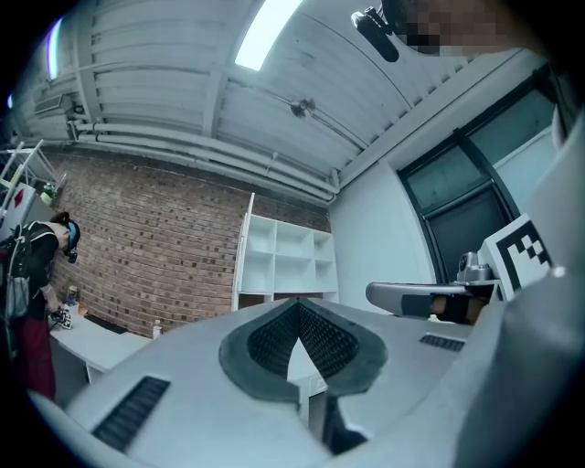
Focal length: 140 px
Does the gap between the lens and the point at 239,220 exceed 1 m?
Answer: yes
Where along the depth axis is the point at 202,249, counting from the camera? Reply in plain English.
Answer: In this image, the depth of the point at 202,249 is roughly 1.11 m.
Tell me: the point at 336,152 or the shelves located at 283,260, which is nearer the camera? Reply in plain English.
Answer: Looking at the point at 336,152 and the shelves located at 283,260, what sits nearer the lens is the shelves located at 283,260.
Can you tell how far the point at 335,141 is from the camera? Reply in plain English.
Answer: The point at 335,141 is at a depth of 1.43 m.
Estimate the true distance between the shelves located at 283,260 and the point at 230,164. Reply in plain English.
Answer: As the crow flies, the shelves located at 283,260 to the point at 230,164 is 1.19 m.
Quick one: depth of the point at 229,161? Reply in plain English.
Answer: The depth at the point at 229,161 is 1.26 m.
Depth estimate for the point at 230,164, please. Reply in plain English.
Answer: From the viewpoint of this photo, the point at 230,164 is 1.38 m away.
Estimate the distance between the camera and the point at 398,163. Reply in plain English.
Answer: Seen from the camera, the point at 398,163 lies at a depth of 1.32 m.
